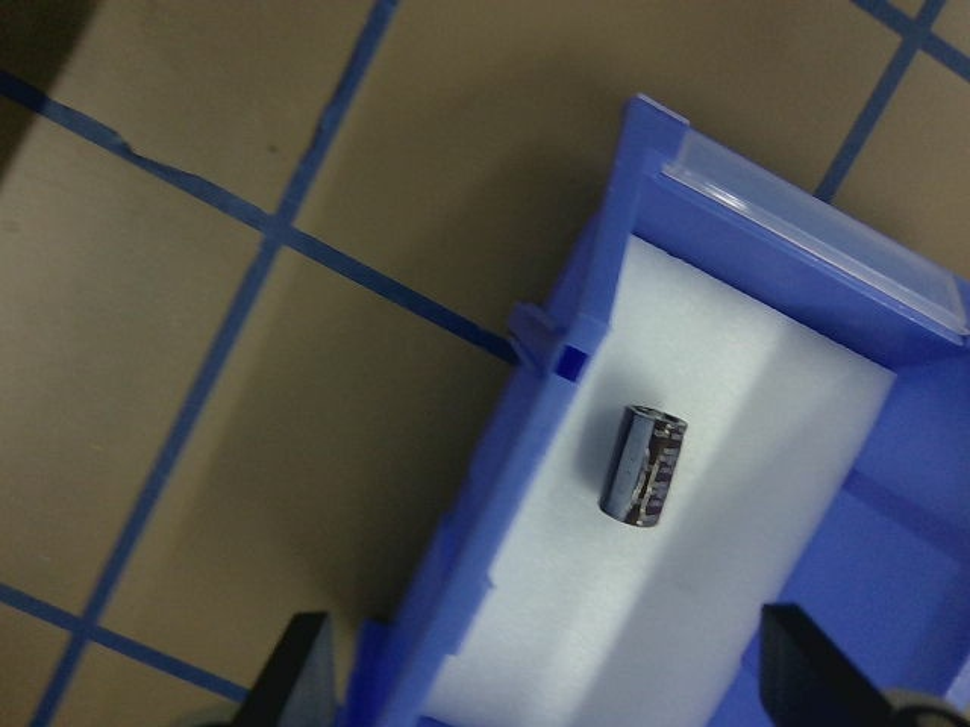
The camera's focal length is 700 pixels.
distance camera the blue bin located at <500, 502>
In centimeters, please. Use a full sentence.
Seen from the camera, the blue bin located at <500, 502> lies at a depth of 24.6 centimeters.

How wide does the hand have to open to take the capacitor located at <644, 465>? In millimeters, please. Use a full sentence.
A grasp on the capacitor located at <644, 465> requires a jaw opening of about 29 millimeters.

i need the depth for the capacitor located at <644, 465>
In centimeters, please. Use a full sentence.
In camera coordinates, the capacitor located at <644, 465> has a depth of 34.4 centimeters.

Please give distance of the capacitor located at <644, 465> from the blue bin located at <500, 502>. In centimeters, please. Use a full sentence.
The estimated distance from the blue bin located at <500, 502> to the capacitor located at <644, 465> is 12.1 centimeters.

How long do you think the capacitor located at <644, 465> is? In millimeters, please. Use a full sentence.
The estimated length of the capacitor located at <644, 465> is 58 millimeters.

